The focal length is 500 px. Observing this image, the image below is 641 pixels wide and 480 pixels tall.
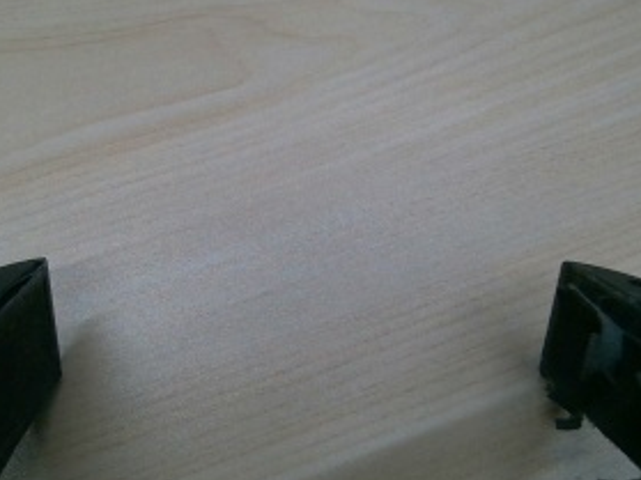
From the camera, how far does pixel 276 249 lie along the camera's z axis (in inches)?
4.39

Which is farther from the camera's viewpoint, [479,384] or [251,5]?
[251,5]

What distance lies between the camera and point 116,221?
0.361 ft

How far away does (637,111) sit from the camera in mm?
140

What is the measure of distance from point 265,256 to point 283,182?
0.020m

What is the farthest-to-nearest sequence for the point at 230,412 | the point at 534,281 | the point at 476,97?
the point at 476,97, the point at 534,281, the point at 230,412

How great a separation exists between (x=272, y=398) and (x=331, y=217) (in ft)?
0.141

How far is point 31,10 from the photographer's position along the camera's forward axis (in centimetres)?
13.7

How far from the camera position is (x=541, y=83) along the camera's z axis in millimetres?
142

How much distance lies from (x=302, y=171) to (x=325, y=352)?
0.044 metres

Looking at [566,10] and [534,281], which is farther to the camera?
[566,10]

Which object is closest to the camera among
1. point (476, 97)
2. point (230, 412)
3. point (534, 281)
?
point (230, 412)

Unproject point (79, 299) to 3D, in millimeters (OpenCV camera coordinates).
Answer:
(-52, 13, 101)

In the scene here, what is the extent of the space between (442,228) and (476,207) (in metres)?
0.010

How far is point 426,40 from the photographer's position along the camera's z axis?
0.476ft

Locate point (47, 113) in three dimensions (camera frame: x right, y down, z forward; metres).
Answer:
(-0.070, -0.033, 0.121)

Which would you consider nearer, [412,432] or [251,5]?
[412,432]

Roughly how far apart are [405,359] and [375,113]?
63 millimetres

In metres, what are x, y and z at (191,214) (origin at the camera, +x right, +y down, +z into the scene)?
(-0.030, -0.006, 0.113)

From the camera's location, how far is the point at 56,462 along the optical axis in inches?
3.42

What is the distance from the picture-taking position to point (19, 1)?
0.451 feet

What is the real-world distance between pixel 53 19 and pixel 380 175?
0.103 meters

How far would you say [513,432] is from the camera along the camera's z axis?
100 mm
